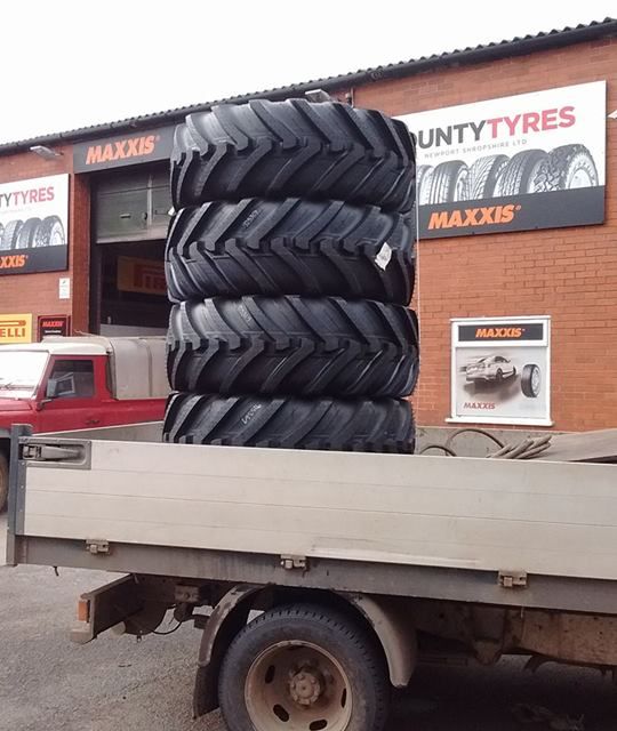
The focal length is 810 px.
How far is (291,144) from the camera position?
13.7ft

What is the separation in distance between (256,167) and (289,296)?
0.70m

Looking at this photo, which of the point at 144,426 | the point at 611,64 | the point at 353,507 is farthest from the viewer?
the point at 611,64

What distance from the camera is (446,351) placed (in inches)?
426

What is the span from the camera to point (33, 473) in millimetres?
3826

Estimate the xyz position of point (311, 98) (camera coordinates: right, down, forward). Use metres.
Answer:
(0.02, -1.56, 4.72)

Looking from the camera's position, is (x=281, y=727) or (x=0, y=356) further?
(x=0, y=356)

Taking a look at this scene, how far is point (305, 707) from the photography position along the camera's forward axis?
3736 millimetres

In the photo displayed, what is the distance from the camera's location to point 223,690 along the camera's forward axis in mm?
3705

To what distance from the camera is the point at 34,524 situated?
12.6 feet

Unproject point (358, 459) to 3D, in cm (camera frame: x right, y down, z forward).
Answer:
(21, 40, 339)

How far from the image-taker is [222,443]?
160 inches

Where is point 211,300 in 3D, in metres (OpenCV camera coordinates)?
(-0.51, -0.34, 4.25)

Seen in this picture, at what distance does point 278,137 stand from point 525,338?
6810 millimetres

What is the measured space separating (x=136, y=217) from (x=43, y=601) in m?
9.85

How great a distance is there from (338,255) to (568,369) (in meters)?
6.58

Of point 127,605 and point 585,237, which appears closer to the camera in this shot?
point 127,605

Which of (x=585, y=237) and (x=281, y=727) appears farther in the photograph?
(x=585, y=237)

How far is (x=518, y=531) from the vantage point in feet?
10.5

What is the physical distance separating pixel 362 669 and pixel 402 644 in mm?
208

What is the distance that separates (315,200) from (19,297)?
12.8m

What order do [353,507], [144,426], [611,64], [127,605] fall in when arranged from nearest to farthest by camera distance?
1. [353,507]
2. [127,605]
3. [144,426]
4. [611,64]

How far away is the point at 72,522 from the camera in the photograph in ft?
12.3
